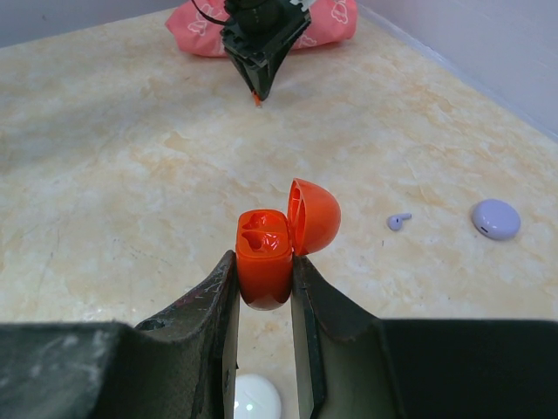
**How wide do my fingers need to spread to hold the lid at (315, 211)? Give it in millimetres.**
20 millimetres

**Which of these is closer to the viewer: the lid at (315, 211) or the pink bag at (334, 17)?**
The lid

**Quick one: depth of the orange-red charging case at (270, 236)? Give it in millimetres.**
126 millimetres

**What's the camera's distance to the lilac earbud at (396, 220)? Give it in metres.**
0.380 metres

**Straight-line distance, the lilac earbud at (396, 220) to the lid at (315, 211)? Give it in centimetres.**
28.9 centimetres

